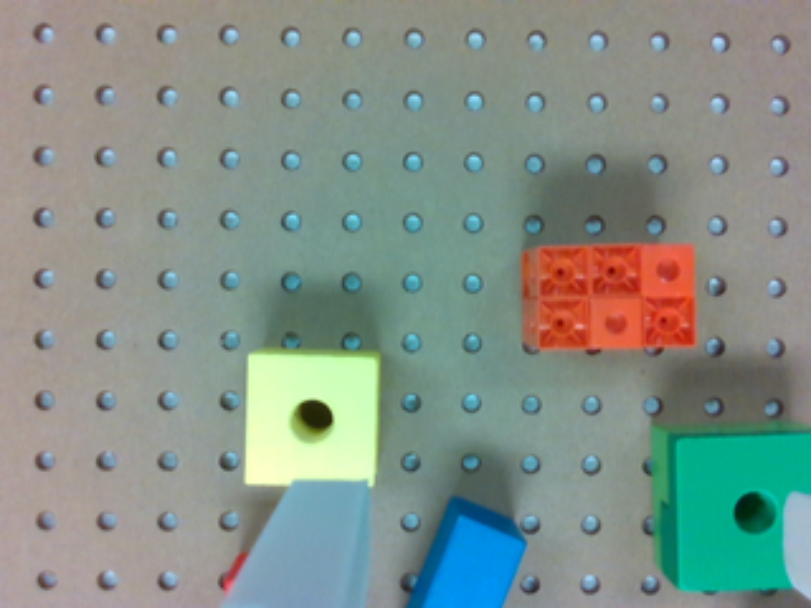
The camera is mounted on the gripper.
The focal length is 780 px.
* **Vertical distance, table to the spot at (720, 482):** 3.0 centimetres
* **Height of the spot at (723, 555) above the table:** 3.0 centimetres
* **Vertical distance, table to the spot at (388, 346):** 0.0 centimetres
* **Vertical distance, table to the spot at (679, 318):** 3.6 centimetres
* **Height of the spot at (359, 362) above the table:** 3.1 centimetres
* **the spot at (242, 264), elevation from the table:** 0.0 centimetres
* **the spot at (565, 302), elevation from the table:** 3.6 centimetres
